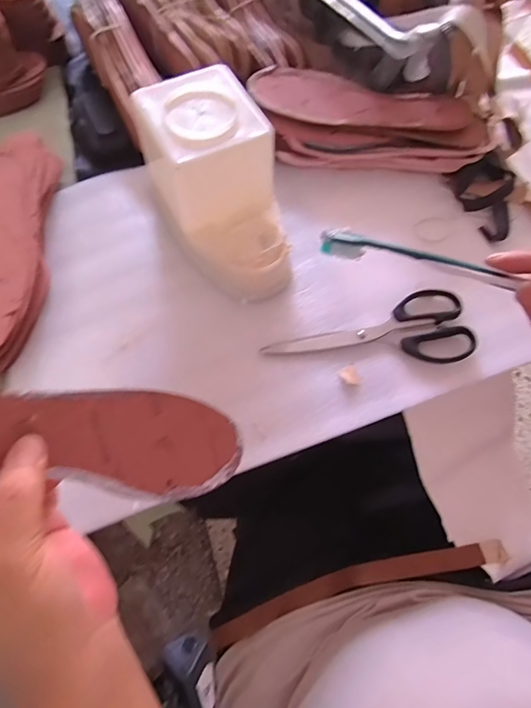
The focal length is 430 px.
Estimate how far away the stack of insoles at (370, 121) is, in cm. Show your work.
Endpoints: (264, 113), (488, 127)
Actual span ~ 26.4 cm
Apparent span = sqrt((488 - 264)**2 + (127 - 113)**2) = 224 px
Distance from the camera = focal length * actual span / apparent span = 430 * 26.4 / 224 = 50.7 cm
